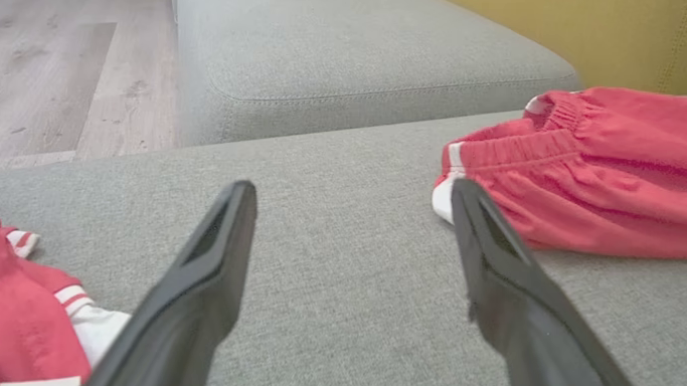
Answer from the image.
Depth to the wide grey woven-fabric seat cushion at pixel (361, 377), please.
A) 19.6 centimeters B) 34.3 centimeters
A
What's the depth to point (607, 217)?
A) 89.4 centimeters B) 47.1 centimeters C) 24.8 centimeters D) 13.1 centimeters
C
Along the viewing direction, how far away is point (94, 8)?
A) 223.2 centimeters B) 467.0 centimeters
A
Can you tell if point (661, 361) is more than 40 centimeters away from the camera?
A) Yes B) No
B
